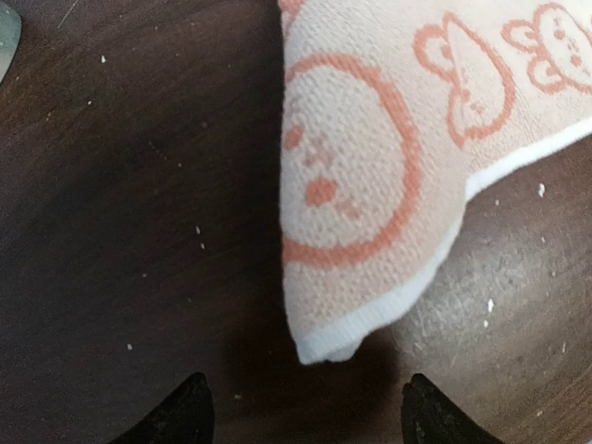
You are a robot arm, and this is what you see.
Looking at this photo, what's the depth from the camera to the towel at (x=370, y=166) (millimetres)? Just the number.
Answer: 66
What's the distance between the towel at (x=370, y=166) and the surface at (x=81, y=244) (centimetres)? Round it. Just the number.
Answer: 12
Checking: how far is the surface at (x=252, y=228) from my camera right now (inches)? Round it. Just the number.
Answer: 4
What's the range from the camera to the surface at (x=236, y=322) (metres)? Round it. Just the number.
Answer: 0.10
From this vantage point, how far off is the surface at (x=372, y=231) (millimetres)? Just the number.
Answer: 66
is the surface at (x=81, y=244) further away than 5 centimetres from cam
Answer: Yes
